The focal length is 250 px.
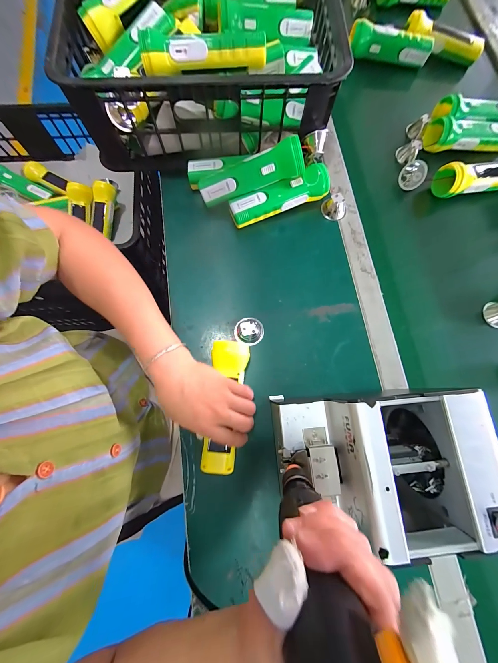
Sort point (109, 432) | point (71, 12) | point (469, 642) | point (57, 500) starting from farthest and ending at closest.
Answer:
point (71, 12)
point (469, 642)
point (109, 432)
point (57, 500)

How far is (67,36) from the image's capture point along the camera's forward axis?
361mm

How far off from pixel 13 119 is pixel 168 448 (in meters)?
0.867

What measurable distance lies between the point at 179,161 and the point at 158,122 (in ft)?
0.207

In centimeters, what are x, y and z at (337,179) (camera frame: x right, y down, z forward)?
(16.3, -28.0, 45.6)

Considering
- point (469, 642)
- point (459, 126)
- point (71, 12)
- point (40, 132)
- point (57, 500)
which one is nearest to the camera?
point (57, 500)

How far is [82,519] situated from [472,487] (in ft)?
1.062

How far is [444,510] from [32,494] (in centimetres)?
35.0

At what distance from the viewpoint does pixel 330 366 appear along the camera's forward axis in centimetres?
36.6

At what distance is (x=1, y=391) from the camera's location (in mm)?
189

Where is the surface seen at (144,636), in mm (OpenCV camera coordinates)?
(-96, 281, 228)

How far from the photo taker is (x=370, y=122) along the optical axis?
2.192 ft

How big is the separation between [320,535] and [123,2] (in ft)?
2.067

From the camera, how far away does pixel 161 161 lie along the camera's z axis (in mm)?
434

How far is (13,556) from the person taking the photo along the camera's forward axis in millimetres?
165

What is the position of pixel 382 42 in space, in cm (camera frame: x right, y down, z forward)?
(27.7, -59.9, 51.4)

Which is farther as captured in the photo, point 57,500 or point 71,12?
point 71,12

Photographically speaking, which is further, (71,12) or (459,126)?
(459,126)

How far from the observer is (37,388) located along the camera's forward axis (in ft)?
0.692

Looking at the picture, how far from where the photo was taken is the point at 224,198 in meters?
0.407

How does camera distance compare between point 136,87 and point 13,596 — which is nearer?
point 13,596

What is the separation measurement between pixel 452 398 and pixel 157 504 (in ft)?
1.403

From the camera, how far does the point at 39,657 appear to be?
15.6cm
